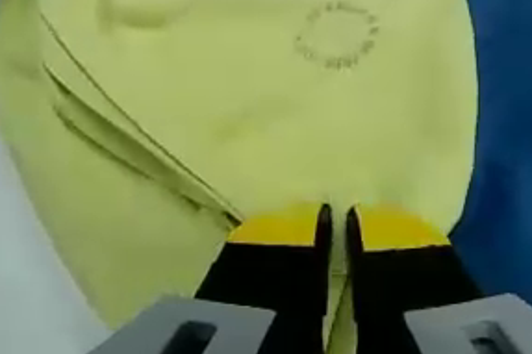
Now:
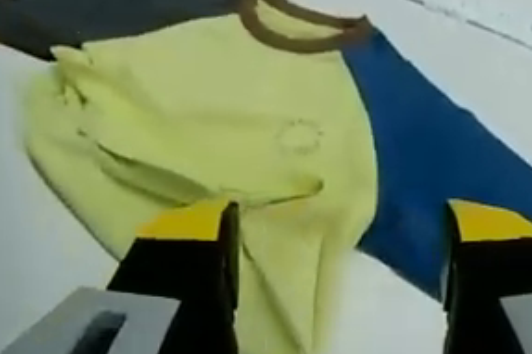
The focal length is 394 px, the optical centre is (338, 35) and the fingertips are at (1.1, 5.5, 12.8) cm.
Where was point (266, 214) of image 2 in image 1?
[267, 168]
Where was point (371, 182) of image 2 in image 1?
[466, 116]
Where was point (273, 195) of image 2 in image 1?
[283, 138]
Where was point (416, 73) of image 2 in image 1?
out of view
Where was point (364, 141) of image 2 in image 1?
[454, 37]
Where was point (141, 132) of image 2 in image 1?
[103, 46]
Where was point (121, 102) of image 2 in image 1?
[86, 5]
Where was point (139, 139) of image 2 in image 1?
[99, 57]
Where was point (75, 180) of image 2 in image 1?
[18, 121]
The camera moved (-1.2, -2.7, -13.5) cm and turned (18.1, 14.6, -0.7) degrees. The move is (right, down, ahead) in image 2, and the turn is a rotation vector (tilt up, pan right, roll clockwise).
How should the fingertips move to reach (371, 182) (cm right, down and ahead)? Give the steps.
Match in image 1: (466, 116)
Lens distortion: small
Without the rotation = (466, 116) rotated by (-18.1, -14.6, 0.7) degrees = (368, 253)
Parallax in y = 253 - 182 = 71 px
Pixels from centre = 253 - 35 = 218 px
Depth = (focal length * move down - pixels from centre * move ahead) / parallax = (394 * (-2.7) - 218 * (-13.5)) / 71 = (-1063.8 - (-2943)) / 71 = 1879.2 / 71 = 26.5 cm
Right of the camera: about 2.4 cm
Down from the camera: about 10.5 cm
Offset = (right, down, depth) - fingertips = (2.4, 10.5, 26.5) - (1.1, 5.5, 12.8) = (1.3, 5.0, 13.7) cm
Is that point where the fingertips would close? no
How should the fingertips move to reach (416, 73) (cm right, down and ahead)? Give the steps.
Match in image 1: out of view, so can't triangulate
Depth: about 35.1 cm
Right of the camera = (x - centre x) * depth / focal length = (416 - 338) * 35.1 / 394 = 6.9 cm
Down from the camera = (y - centre y) * depth / focal length = (73 - 35) * 35.1 / 394 = 3.4 cm
Offset = (right, down, depth) - fingertips = (6.9, 3.4, 35.1) - (1.1, 5.5, 12.8) = (5.8, -2.1, 22.3) cm
Is that point where the fingertips would close? no
